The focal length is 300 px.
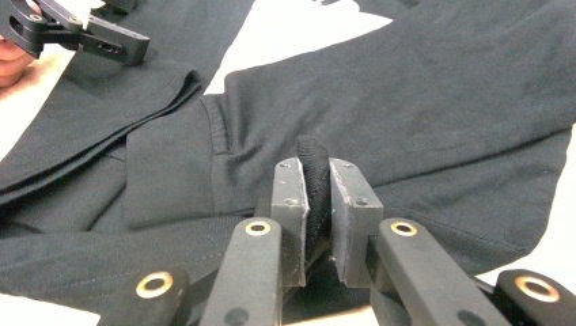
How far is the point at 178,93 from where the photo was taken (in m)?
0.19

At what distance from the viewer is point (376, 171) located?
0.15 metres

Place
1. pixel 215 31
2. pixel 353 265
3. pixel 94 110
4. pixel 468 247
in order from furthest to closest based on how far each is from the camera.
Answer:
pixel 215 31 → pixel 94 110 → pixel 468 247 → pixel 353 265

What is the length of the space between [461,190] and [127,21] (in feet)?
0.97

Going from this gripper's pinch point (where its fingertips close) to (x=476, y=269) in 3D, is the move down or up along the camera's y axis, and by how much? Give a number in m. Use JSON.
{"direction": "down", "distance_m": 0.036}

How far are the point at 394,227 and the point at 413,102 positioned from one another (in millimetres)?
121

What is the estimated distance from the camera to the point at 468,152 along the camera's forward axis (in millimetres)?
146

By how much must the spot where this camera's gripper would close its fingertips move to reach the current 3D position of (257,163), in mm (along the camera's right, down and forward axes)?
(-25, -6, 43)

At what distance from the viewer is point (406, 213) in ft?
0.44

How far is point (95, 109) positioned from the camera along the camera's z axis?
7.72 inches

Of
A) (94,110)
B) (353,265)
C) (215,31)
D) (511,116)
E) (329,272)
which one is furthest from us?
(215,31)

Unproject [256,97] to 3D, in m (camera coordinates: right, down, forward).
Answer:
(-0.020, -0.042, 0.188)

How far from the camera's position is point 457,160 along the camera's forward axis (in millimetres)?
144

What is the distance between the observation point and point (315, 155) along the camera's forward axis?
112 millimetres

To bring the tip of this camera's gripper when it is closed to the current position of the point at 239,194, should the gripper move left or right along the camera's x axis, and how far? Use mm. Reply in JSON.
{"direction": "left", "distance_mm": 32}

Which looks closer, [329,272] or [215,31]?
[329,272]

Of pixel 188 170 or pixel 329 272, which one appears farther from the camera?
pixel 188 170

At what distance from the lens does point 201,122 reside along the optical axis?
0.581 feet

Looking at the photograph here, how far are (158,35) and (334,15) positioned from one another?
146 mm

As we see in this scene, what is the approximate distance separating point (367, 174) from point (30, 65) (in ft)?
0.95

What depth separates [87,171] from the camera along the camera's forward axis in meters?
0.17

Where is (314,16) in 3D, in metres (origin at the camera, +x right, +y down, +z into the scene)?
(0.022, -0.117, 0.236)

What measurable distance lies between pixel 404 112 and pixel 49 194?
0.20m

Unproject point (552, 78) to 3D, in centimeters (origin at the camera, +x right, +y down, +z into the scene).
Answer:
(15.0, -4.8, 16.6)

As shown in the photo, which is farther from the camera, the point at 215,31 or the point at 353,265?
the point at 215,31

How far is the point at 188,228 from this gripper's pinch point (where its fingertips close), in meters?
0.07

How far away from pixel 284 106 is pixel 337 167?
0.297ft
